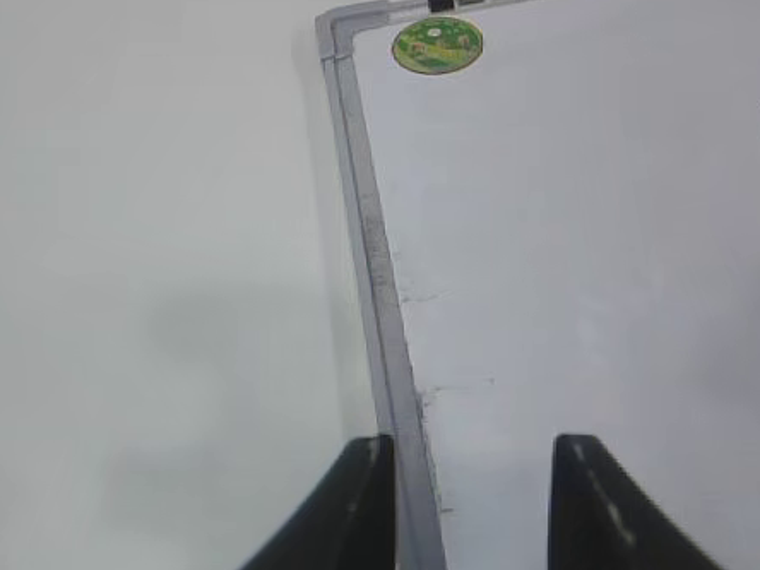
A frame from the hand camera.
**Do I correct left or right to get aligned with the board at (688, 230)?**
right

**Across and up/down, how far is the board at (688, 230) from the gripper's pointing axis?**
right 10.5 centimetres, then down 4.7 centimetres

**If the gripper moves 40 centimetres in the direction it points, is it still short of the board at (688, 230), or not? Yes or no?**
no

